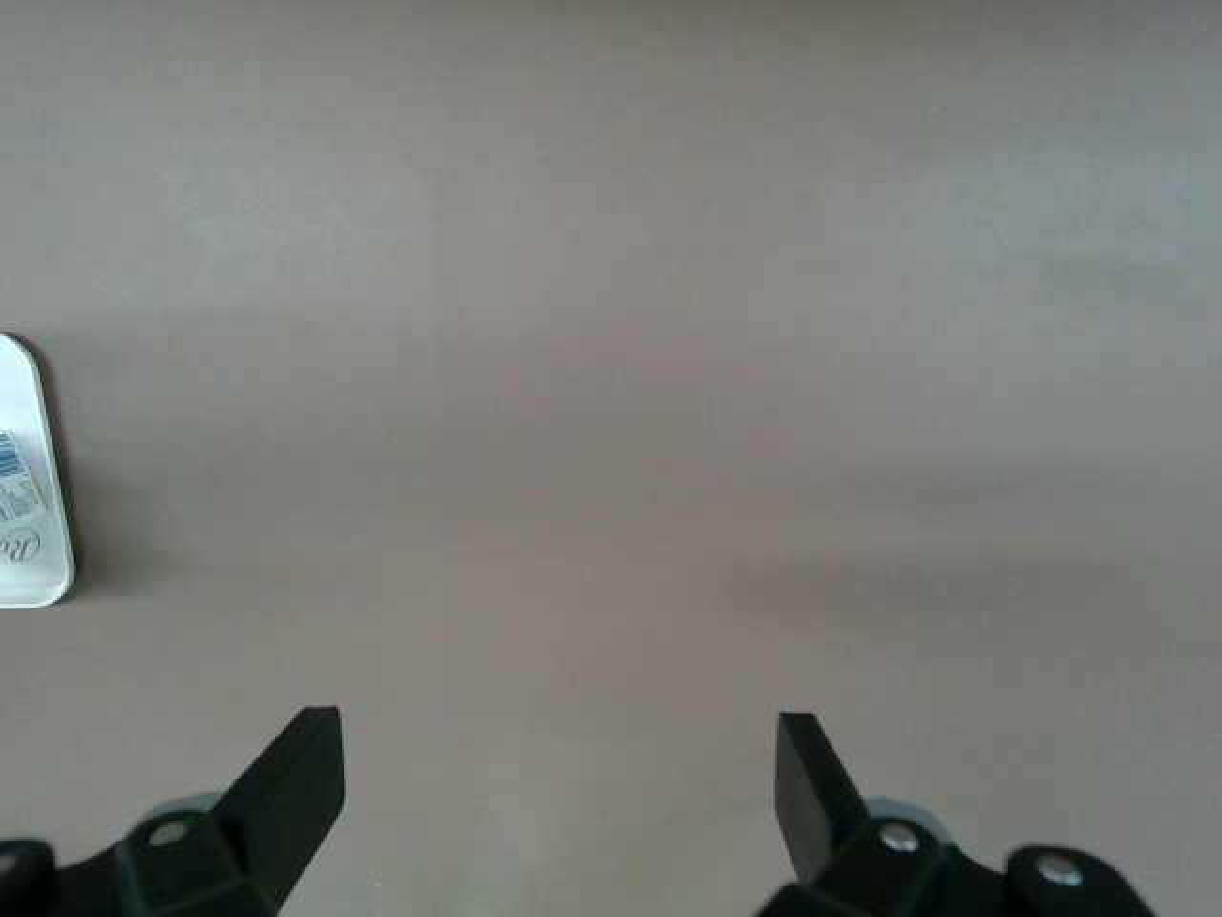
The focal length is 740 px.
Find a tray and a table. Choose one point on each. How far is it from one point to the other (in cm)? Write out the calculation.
Tray: pixel (29, 480), depth ≈ 57.4 cm
Table: pixel (554, 774), depth ≈ 62.8 cm
Gap in the image plane ≈ 48.0 cm
Depth gap = 62.8 − 57.4 = 5.4 cm
Straight-line distance = √(gap in the image plane² + depth gap²) = √(48.0² + 5.4²) = 48.3 cm
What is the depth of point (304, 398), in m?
0.565
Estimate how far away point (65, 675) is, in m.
0.613
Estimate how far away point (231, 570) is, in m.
0.594
